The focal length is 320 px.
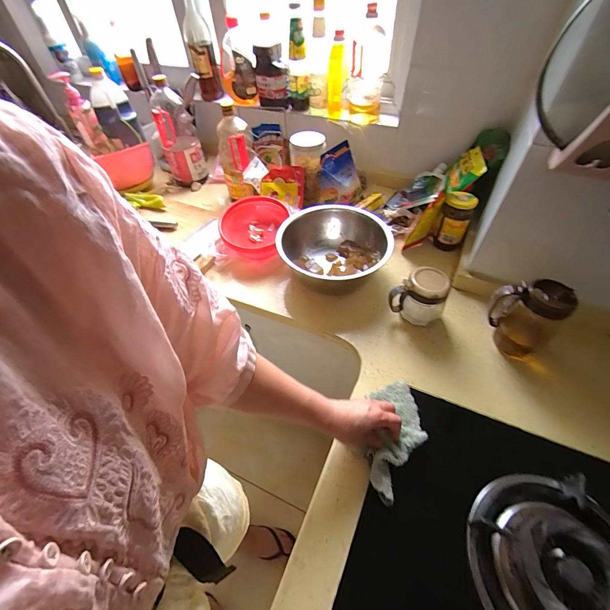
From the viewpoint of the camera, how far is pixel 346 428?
1.429 ft

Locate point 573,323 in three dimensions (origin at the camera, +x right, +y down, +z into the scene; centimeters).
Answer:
(52.2, 3.7, 62.1)

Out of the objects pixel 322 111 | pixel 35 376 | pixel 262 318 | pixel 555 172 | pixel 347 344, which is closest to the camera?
pixel 35 376

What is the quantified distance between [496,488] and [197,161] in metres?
1.03

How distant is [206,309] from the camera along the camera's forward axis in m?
0.30

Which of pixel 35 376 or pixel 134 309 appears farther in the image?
pixel 134 309

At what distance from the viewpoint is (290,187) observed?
0.83m

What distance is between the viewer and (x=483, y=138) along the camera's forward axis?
0.76 m

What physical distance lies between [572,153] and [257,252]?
0.56 metres

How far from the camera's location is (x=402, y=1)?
579 mm

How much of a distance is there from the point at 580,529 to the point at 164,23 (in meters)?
1.36

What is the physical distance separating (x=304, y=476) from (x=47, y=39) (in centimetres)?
167.8

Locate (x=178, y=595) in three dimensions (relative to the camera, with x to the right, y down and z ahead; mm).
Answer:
(-132, 302, 332)

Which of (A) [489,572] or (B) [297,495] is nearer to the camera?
(A) [489,572]

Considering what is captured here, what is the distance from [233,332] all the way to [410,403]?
0.34 metres

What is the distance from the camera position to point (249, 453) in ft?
3.94

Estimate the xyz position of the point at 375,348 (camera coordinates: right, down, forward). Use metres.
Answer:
(0.136, 0.084, 0.614)

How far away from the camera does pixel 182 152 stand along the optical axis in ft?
2.96

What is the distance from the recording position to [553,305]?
0.49 metres

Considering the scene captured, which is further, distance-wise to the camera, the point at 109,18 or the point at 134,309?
the point at 109,18

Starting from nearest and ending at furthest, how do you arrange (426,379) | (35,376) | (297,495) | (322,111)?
(35,376) < (426,379) < (322,111) < (297,495)

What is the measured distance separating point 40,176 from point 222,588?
1185 mm

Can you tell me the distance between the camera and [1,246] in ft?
0.51
